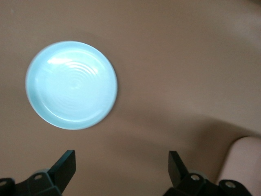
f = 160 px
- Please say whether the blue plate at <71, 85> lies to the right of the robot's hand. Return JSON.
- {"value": false}
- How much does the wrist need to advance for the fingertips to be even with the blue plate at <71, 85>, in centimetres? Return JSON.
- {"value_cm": 18.9}
